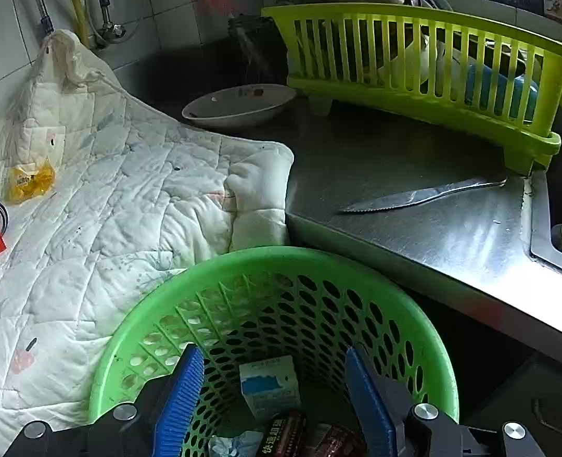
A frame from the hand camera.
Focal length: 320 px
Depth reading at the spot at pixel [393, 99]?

Around 368 mm

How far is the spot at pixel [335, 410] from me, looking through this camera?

Around 354 mm

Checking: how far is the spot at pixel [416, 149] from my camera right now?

Around 368 mm

